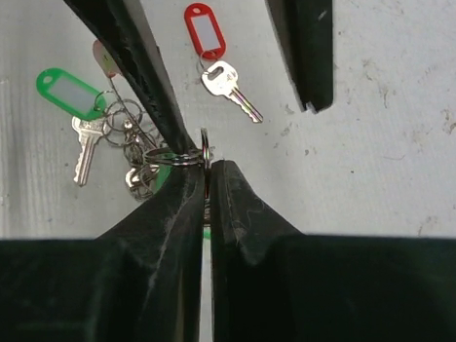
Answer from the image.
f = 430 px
Q: Is it wrong to say the red key tag @ 199,17 isn't to the right of the green-tagged key @ 61,89?
A: yes
Q: If the photo were rotated 180 degrees, which side of the bare silver key @ 219,79 would the green-tagged key @ 61,89 be on, left or right?
A: right
